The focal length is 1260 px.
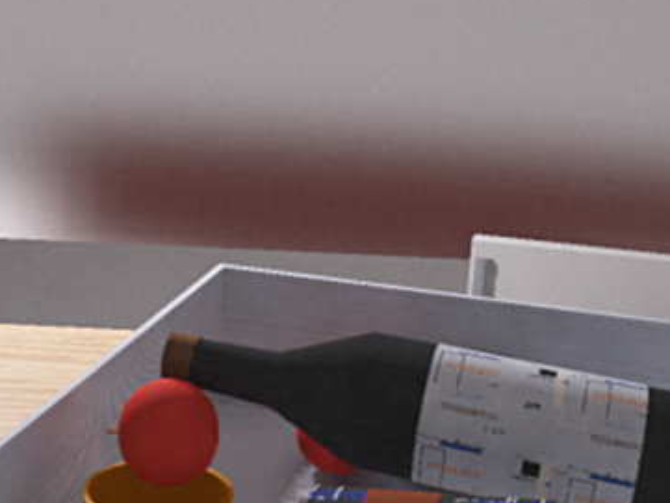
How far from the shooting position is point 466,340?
97.6 centimetres

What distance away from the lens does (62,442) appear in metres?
0.722

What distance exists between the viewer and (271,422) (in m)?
1.005

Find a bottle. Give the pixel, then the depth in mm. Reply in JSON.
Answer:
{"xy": [487, 425], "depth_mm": 661}

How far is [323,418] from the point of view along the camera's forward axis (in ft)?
2.242

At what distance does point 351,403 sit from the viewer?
26.47 inches

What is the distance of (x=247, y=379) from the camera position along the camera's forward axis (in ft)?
2.313

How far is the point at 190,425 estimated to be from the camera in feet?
2.231
